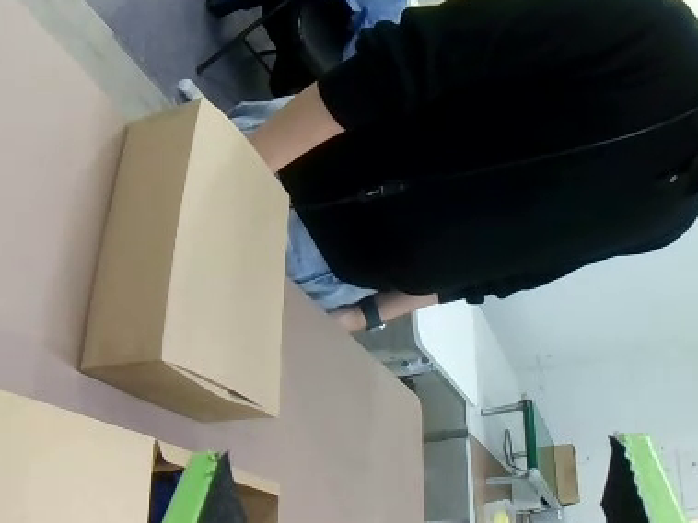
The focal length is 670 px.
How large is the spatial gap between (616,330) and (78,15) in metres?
3.40

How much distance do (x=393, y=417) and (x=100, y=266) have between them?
742 millimetres

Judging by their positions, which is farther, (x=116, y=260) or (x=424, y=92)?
(x=424, y=92)

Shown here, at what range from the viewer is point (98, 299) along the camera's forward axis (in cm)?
51.0

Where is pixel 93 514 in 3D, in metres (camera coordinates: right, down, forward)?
(-0.163, 0.156, 0.378)

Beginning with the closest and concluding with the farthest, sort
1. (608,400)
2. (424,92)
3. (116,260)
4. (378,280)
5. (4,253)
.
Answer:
(4,253) → (116,260) → (424,92) → (378,280) → (608,400)

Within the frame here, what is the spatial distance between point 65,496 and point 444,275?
2.181ft

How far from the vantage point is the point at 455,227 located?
2.829 ft

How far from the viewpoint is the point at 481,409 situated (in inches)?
86.51

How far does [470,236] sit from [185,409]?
45.3cm

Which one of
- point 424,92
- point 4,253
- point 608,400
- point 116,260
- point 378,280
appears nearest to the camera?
point 4,253

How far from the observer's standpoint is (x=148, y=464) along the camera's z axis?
427 millimetres

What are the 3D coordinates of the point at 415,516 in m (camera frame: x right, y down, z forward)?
(0.117, 0.471, 1.169)

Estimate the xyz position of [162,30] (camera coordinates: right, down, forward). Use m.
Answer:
(-0.603, -0.734, 1.996)

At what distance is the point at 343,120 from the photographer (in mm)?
813

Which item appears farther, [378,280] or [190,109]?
[378,280]

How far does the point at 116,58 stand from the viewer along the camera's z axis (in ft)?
5.75

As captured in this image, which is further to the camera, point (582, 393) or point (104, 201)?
point (582, 393)

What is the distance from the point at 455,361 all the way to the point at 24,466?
144.7 cm

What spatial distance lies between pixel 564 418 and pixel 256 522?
11.540 feet

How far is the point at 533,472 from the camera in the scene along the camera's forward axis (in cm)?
229.6

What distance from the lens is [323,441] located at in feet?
2.87

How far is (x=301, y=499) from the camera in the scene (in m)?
0.79
